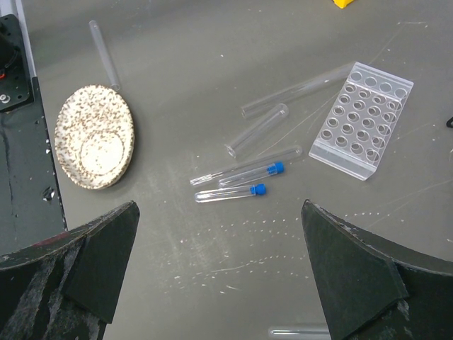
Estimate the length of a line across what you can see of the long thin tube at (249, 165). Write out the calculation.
Real size ≈ 15.0 cm
Edges: (190, 183), (301, 150)
Size in the image = √((301 - 190)² + (183 - 150)²) = 116 px
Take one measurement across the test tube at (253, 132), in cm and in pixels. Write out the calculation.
Real size ≈ 10.3 cm
Edges: (228, 153), (286, 107)
Size in the image = √((286 - 228)² + (153 - 107)²) = 74 px
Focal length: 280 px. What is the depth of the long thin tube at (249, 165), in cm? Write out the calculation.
Depth = focal length × real size / size in the image = 280 × 15.0 / 116 = 36.2 cm
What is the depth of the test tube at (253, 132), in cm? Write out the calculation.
Depth = focal length × real size / size in the image = 280 × 10.3 / 74 = 39.0 cm
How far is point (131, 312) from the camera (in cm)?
31.4
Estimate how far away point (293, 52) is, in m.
0.41
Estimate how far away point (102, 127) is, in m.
0.40
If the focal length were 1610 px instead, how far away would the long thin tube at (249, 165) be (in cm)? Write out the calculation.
Depth = focal length × real size / size in the image = 1610 × 15.0 / 116 = 208.2 cm
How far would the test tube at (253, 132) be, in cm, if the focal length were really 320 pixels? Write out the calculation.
Depth = focal length × real size / size in the image = 320 × 10.3 / 74 = 44.5 cm
